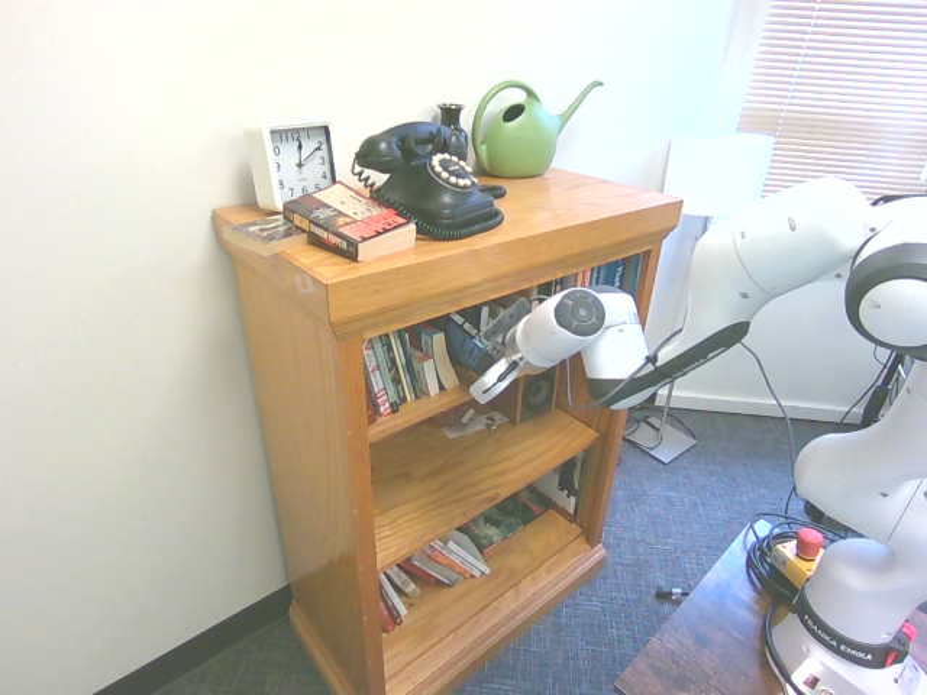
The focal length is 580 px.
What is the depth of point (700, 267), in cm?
71.8
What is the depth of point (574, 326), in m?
0.78
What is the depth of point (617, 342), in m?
0.83
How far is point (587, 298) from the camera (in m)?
0.79
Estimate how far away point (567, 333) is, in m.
0.78
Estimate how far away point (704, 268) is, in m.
0.71
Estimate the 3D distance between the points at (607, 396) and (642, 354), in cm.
7.9
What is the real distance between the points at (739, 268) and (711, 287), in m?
0.04
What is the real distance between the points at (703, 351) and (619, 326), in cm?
12.6
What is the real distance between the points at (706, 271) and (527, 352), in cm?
27.3
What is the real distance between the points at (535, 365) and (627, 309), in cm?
16.0
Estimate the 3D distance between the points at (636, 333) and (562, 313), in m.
0.14
